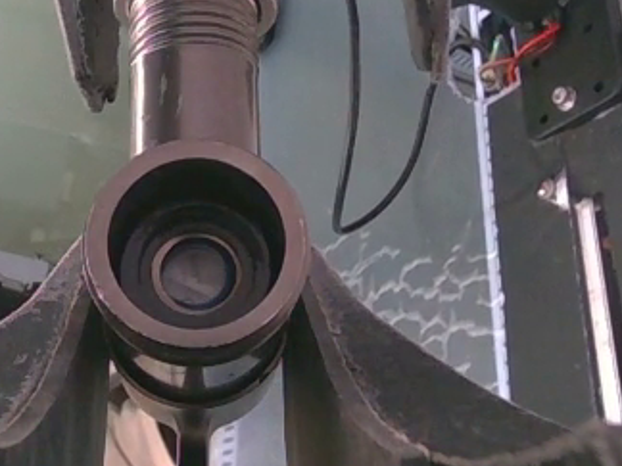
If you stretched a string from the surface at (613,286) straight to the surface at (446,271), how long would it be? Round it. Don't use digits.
Thirteen centimetres.

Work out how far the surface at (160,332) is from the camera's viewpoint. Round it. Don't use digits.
Ten centimetres.

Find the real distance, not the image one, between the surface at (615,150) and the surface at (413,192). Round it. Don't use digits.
Seventeen centimetres.

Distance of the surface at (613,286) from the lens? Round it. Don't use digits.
Forty-five centimetres.

